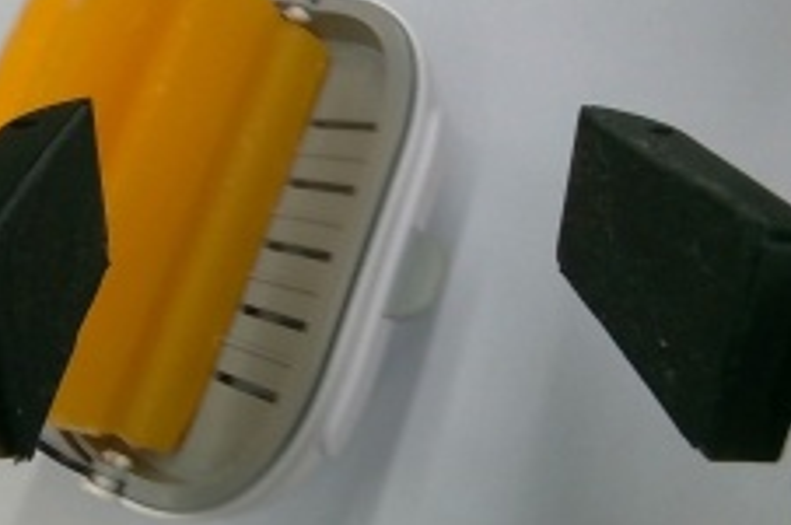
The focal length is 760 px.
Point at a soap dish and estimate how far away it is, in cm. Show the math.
Pixel: (348, 271)
Endpoints: (164, 514), (408, 34)
Size in pixels = √((408 - 164)² + (514 - 34)²) = 538 px
Actual size ≈ 12.1 cm
Depth = focal length · actual size / size in pixels = 760 · 12.1 / 538 = 17.1 cm
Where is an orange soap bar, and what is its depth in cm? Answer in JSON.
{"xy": [152, 33], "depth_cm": 16.8}
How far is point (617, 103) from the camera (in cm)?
22.4
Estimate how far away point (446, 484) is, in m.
0.198
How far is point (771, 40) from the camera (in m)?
0.226
